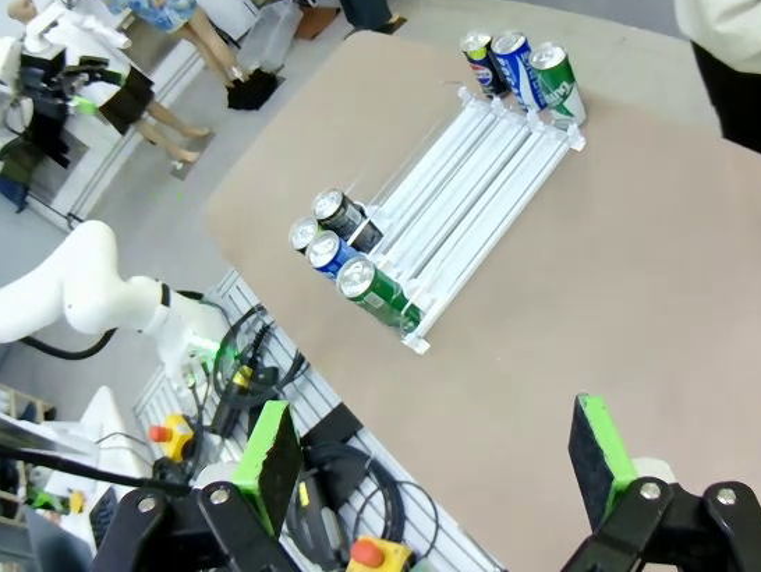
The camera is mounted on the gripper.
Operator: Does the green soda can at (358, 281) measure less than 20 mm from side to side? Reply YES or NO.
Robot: NO
